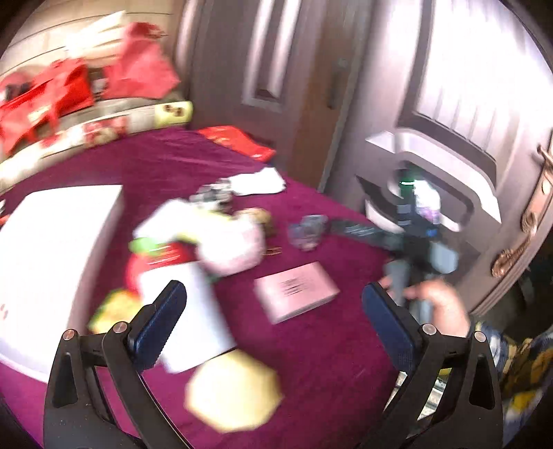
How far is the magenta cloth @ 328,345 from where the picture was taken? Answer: Roughly 195 mm
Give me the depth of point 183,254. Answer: Roughly 212 mm
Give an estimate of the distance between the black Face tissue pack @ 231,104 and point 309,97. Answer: No black Face tissue pack in view
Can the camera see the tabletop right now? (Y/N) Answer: Y
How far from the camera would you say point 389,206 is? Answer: Roughly 603 mm
